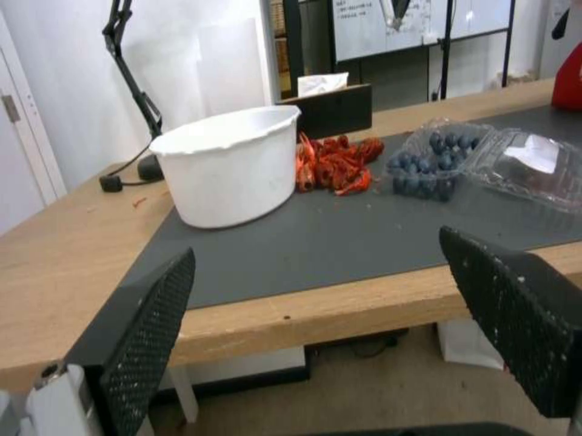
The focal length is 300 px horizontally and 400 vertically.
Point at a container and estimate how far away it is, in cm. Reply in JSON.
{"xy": [227, 164], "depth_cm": 36.0}
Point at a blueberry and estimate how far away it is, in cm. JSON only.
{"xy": [451, 140], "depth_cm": 47.6}
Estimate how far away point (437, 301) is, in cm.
24.6
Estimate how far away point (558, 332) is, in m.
0.070
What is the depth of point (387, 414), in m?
1.028
